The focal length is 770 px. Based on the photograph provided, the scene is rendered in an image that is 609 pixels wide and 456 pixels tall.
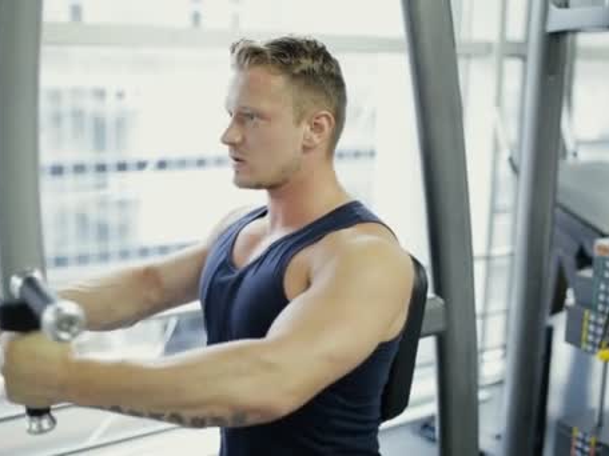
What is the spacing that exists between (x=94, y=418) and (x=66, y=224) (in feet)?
2.46

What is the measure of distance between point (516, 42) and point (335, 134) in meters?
1.80

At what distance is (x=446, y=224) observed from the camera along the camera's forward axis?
1.50 metres

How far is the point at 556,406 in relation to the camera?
8.00 ft

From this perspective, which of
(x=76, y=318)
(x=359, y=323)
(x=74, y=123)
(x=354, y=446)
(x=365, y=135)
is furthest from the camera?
(x=365, y=135)

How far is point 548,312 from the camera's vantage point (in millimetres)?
2218

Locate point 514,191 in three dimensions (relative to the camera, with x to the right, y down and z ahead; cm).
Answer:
(83, -15, 305)

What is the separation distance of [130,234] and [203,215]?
264 mm

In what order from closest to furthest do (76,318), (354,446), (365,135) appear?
(76,318) → (354,446) → (365,135)

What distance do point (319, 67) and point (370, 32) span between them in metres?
1.39

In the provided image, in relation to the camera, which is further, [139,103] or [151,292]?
[139,103]

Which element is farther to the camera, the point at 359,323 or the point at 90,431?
the point at 90,431

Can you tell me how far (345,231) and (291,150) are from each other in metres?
0.17

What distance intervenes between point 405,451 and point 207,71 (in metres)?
1.44

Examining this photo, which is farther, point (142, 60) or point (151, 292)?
point (142, 60)

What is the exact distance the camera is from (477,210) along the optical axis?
10.4 feet

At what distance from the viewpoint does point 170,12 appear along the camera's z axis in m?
2.26

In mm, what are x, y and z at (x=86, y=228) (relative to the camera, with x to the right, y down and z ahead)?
(-684, 2, 2423)

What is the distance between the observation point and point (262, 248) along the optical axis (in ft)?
4.61

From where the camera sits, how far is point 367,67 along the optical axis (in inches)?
117

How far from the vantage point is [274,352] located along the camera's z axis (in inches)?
40.7

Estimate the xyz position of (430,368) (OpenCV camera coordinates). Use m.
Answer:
(0.53, 0.59, 3.23)

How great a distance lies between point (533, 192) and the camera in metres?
2.06
